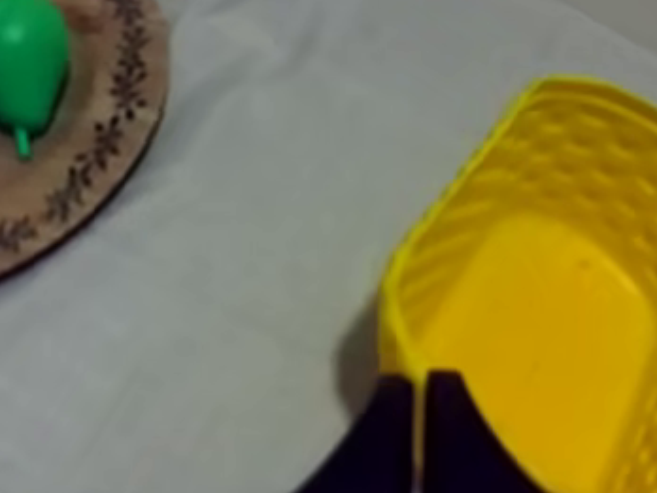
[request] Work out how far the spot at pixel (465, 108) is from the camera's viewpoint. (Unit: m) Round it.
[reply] 0.48 m
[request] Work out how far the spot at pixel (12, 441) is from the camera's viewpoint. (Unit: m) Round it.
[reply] 0.32 m
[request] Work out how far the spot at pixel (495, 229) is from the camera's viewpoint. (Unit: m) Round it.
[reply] 0.42 m
